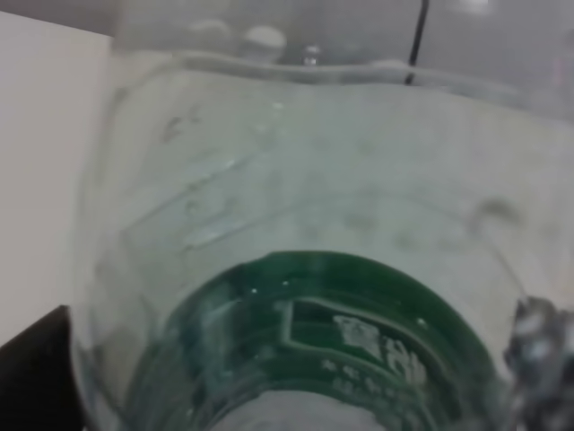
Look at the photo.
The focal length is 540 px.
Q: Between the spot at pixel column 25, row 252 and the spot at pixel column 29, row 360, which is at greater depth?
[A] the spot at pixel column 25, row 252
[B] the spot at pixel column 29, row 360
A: A
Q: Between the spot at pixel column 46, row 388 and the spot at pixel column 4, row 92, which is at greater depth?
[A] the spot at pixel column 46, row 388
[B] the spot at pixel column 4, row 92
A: B
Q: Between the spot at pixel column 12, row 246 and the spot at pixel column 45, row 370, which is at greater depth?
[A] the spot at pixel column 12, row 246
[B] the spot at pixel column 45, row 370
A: A
